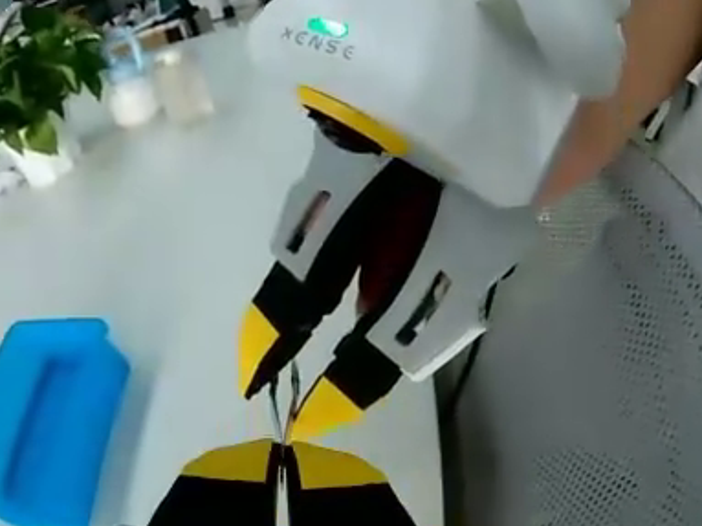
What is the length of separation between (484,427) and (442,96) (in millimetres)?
220

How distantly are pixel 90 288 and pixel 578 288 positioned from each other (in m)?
0.466

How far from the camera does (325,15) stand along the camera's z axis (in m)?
0.061

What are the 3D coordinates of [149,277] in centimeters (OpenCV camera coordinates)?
(-19.7, 1.6, 34.7)

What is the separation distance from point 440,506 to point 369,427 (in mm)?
70

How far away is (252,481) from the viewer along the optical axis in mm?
80

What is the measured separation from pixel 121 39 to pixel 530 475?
847 mm

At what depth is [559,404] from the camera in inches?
8.82

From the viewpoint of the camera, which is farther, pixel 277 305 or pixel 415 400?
pixel 415 400

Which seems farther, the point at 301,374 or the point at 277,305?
the point at 301,374

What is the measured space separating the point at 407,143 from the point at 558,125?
3.3cm

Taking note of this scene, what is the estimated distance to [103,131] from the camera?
2.245ft

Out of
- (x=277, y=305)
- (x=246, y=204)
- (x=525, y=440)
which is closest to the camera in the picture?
(x=277, y=305)

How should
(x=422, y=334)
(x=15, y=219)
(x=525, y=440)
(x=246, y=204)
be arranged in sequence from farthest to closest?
(x=15, y=219) > (x=246, y=204) > (x=525, y=440) > (x=422, y=334)

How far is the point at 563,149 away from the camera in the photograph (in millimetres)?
76

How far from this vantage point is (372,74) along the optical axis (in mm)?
63

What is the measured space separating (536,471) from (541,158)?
0.675 ft

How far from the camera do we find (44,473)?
19.8 centimetres

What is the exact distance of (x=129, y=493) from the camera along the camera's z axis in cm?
19.9

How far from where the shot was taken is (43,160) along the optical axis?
526 millimetres

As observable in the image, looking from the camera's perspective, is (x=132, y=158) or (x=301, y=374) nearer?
(x=301, y=374)

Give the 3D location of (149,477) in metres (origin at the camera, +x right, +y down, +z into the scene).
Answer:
(-0.130, 0.148, 0.209)

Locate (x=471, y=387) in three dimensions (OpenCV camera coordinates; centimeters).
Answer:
(8.3, 8.3, 24.4)
